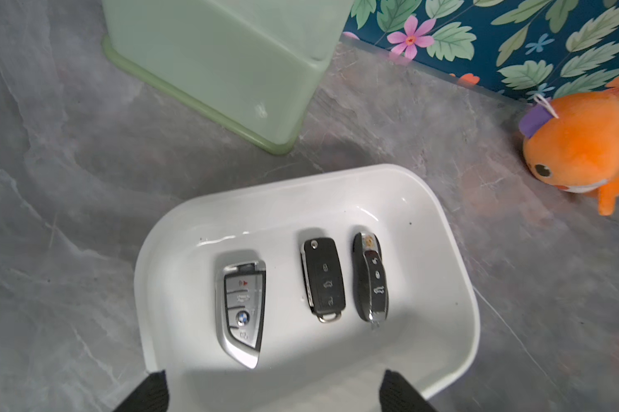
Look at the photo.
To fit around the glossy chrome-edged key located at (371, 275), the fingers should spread 2.8 centimeters.
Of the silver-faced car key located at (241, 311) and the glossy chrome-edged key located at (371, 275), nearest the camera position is the silver-faced car key.
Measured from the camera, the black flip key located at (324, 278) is 23.8 centimeters away.
